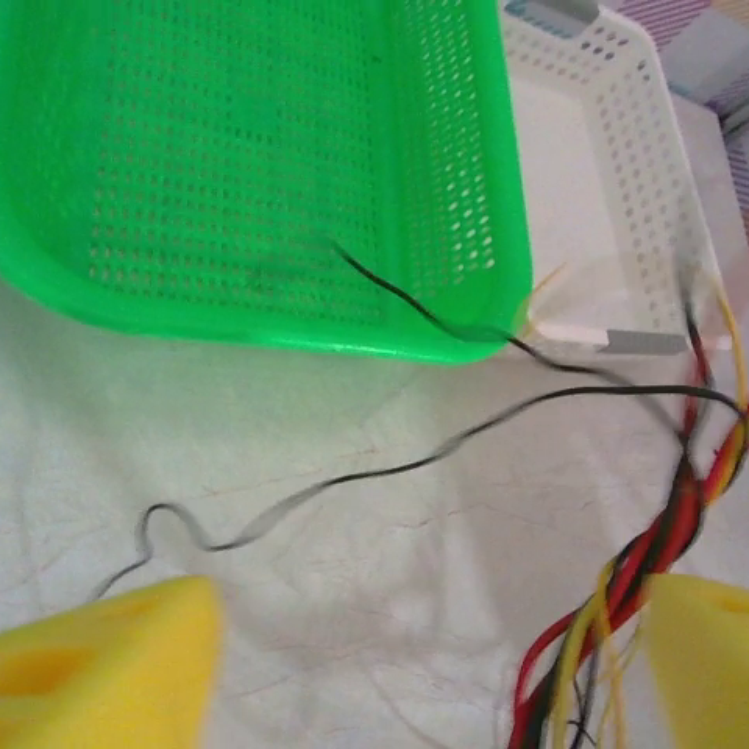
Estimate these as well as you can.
Relative to my fingers, the green basket near [163, 163] is on my left.
To line up on the green basket near [163, 163], the camera view shows the gripper should go up.
